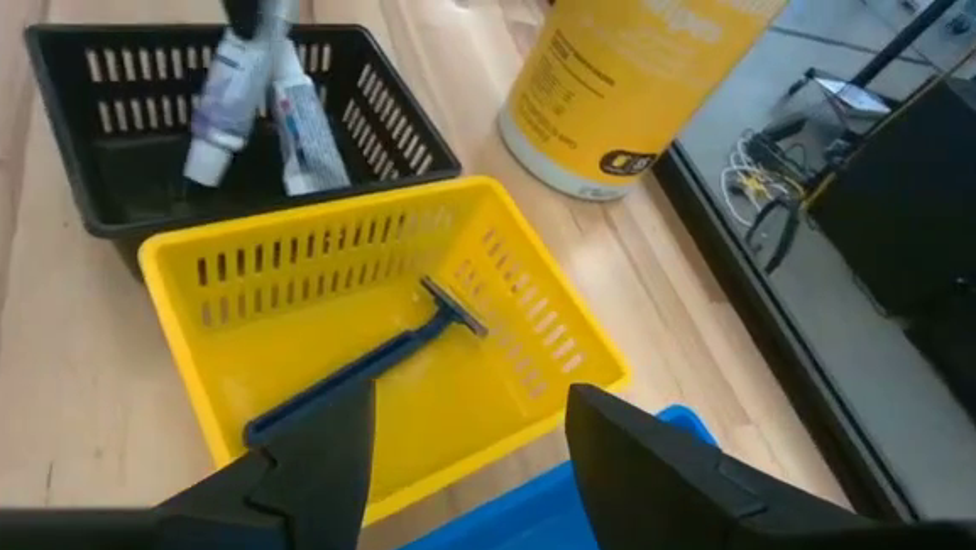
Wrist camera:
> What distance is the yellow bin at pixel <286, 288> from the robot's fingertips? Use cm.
The yellow bin is located 14.4 cm from the end effector's fingertips.
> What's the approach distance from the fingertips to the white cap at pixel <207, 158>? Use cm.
The fingertips would draw even with the white cap at pixel <207, 158> after a forward move of 16.8 cm.
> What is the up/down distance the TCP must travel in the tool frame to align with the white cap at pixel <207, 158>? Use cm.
From the hand camera's perspective, the white cap at pixel <207, 158> is offset from the gripper centerline by 3.2 cm up.
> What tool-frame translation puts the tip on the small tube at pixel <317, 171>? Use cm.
From the current fingertip position, the small tube at pixel <317, 171> is reached by moving 6.6 cm to the left, 2.4 cm up and 17.7 cm forward.
